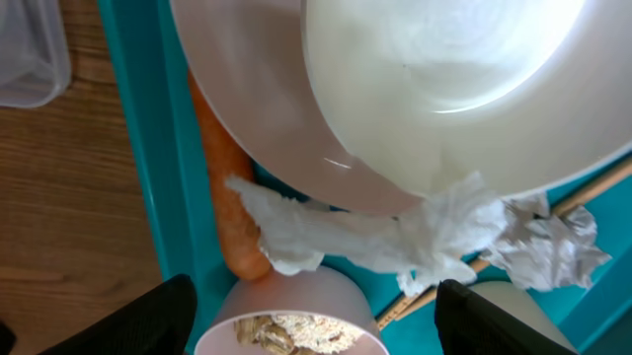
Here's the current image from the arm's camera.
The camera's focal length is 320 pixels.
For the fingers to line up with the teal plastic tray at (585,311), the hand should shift 19.3 cm right.
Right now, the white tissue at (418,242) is 4.4 cm from the gripper tips.
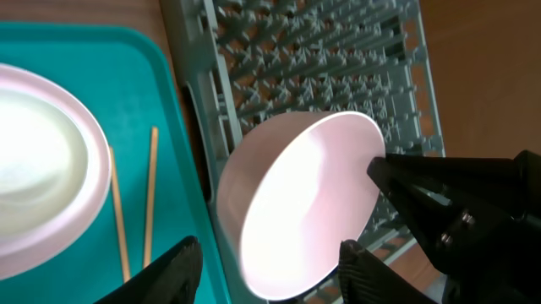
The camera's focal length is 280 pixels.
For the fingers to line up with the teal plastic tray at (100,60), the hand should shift 19.1 cm left.
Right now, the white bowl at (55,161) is 27.5 cm from the gripper tips.
